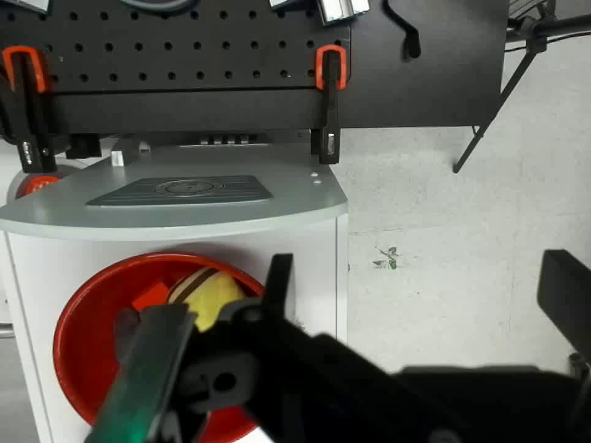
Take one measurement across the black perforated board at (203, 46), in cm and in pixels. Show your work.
Physical size ≈ 30.6 cm
Endpoints: (0, 46), (349, 46)
Size in the image = 349 - 0 = 349 px
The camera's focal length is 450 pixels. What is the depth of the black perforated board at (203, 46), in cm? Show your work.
Distance from the camera = focal length · physical size / size in the image = 450 · 30.6 / 349 = 39.5 cm
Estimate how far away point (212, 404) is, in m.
0.113
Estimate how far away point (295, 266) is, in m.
0.351
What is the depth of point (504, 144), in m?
1.191
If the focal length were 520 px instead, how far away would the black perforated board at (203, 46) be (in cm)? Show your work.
Distance from the camera = focal length · physical size / size in the image = 520 · 30.6 / 349 = 45.6 cm
